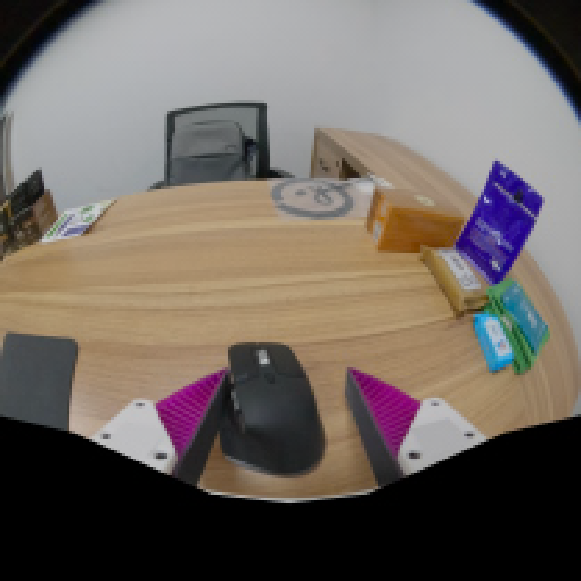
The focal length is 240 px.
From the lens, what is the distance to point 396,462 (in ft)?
0.212

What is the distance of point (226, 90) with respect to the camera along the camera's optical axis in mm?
1039

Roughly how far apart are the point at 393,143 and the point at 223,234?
117.9 centimetres

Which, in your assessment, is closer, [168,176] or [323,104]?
[168,176]

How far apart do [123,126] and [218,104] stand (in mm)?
903

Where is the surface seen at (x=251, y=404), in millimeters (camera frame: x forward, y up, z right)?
(137, -70, -24)

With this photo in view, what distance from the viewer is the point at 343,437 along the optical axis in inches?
6.81

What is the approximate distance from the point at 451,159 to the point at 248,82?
1.194 metres

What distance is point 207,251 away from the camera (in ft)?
1.037

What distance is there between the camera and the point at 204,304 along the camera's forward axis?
10.10 inches

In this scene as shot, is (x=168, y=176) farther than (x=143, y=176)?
No

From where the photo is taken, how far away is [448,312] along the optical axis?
272 millimetres

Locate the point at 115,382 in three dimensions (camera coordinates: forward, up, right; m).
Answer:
(0.179, -0.092, -0.172)

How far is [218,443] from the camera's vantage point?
163 millimetres

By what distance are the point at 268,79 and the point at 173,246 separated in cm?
138.5

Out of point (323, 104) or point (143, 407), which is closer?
point (143, 407)

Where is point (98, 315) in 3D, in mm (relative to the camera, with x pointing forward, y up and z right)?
(227, -33, -235)

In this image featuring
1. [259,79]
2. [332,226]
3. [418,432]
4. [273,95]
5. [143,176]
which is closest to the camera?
[418,432]

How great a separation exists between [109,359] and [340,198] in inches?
18.07

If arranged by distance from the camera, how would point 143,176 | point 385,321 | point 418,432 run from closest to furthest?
point 418,432 → point 385,321 → point 143,176

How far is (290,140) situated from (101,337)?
155.3cm

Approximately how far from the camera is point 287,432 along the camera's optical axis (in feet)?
0.450

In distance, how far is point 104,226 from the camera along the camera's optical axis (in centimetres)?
35.4
